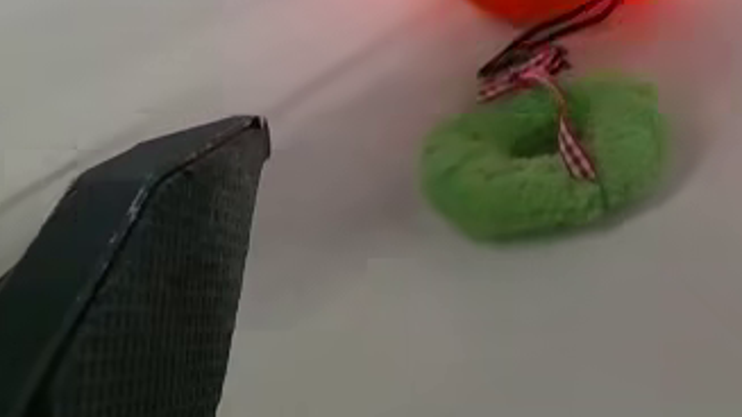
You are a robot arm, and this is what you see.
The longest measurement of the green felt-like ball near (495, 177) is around 70 mm.
